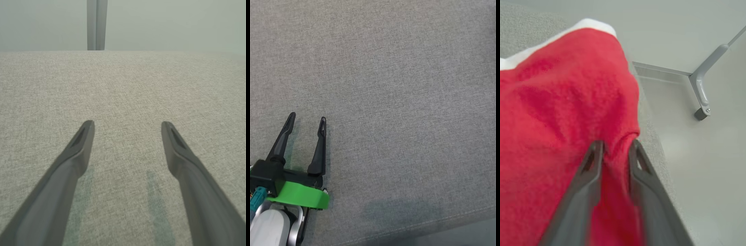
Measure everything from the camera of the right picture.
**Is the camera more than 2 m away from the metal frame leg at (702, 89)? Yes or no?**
No

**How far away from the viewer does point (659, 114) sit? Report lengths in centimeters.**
82.5 cm

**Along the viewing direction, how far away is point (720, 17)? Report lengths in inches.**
26.6 in

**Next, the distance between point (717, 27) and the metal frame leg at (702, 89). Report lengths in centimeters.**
25.0 cm

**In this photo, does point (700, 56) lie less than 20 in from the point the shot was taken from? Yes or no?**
No

